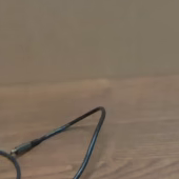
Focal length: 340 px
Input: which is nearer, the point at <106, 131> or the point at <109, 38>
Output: point at <106, 131>
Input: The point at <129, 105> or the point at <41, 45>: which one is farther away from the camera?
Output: point at <41, 45>
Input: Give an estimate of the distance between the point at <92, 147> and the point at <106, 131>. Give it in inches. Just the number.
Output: 3.5
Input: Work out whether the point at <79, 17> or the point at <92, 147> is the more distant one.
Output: point at <79, 17>
